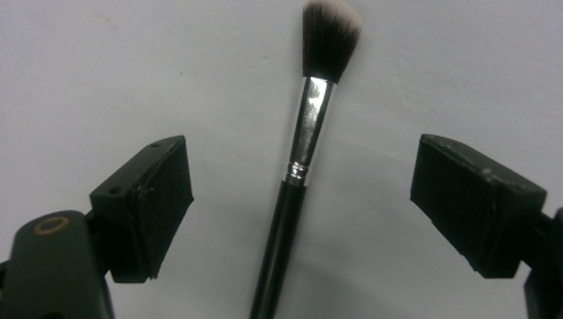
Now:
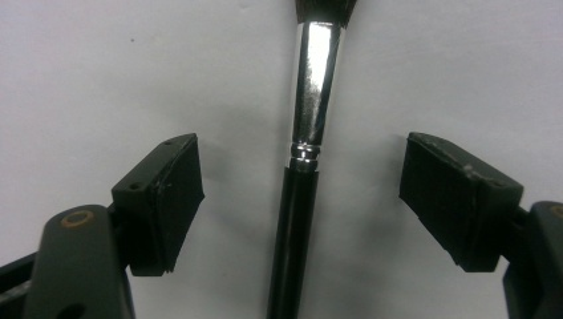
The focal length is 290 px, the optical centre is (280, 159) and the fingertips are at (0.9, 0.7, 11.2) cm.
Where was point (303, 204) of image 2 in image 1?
[291, 209]
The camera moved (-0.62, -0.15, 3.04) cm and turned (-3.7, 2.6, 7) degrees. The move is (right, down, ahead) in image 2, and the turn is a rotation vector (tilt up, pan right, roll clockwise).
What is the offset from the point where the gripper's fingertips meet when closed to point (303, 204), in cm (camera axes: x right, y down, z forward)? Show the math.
Match in image 1: (291, 209)
Lens distortion: small
With the camera's turn undone = (291, 209) rotated by (3.7, -2.6, -7) degrees = (283, 189)
Disparity in x = 283 - 303 = -20 px
Pixels from centre = 283 - 280 = 3 px
Depth = (focal length * move right - pixels from centre * move ahead) / disparity = (290 * (-0.62) - 3 * 3.04) / (-20) = (-179.8 - 9.12) / (-20) = -188.92 / (-20) = 9.4 cm
Right of the camera = (x - centre x) * depth / focal length = (303 - 280) * 9.4 / 290 = 0.7 cm
Down from the camera = (y - centre y) * depth / focal length = (204 - 159) * 9.4 / 290 = 1.5 cm
Offset = (right, down, depth) - fingertips = (0.7, 1.5, 9.4) - (0.9, 0.7, 11.2) = (-0.2, 0.8, -1.8) cm
Between the fingers? yes
